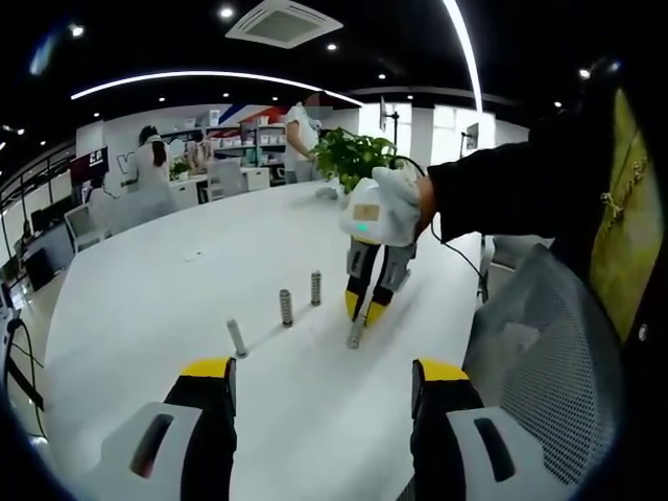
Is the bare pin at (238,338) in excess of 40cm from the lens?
Nope
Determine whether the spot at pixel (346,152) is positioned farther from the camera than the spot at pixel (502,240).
Nope
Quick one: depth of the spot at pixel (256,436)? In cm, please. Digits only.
15.8
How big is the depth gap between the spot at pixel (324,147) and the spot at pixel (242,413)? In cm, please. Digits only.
63.1
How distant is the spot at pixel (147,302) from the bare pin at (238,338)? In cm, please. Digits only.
25.8
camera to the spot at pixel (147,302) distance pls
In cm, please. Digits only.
31.6
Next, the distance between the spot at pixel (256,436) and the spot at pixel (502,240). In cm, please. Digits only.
137.5
